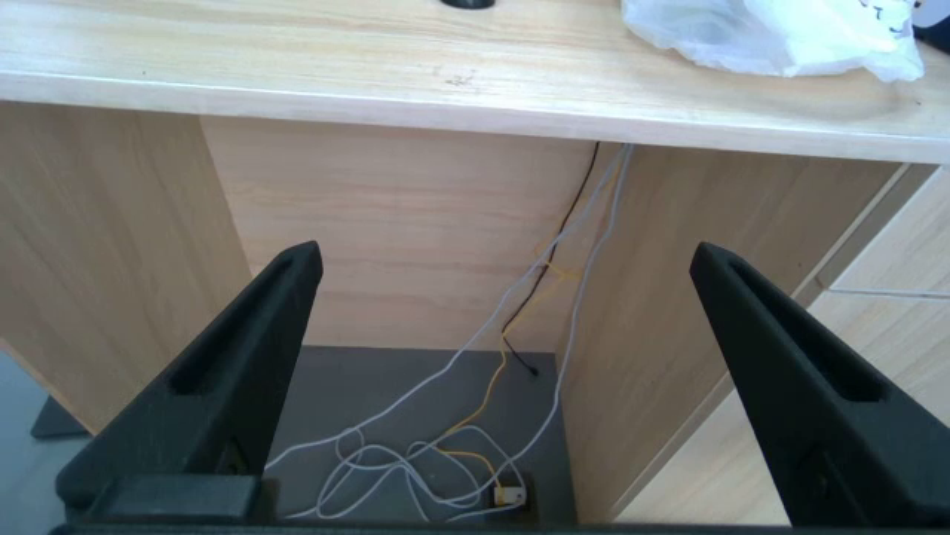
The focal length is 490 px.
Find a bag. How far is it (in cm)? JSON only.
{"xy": [780, 37], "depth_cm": 31.3}
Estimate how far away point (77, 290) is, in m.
0.56
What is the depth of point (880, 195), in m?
0.38
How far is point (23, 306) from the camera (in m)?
0.49
